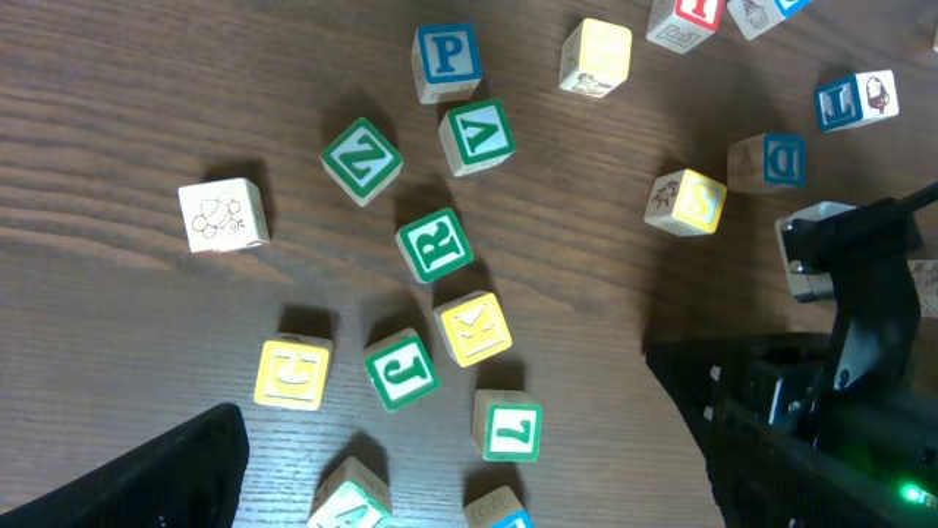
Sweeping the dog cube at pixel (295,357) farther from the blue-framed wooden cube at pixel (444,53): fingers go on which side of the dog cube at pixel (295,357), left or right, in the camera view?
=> right
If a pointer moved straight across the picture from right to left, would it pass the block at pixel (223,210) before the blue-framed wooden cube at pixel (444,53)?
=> no
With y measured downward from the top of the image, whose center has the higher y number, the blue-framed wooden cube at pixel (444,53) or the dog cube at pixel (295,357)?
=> the dog cube
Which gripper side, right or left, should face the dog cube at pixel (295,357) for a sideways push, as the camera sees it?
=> left
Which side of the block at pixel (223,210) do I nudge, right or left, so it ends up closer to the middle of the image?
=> left
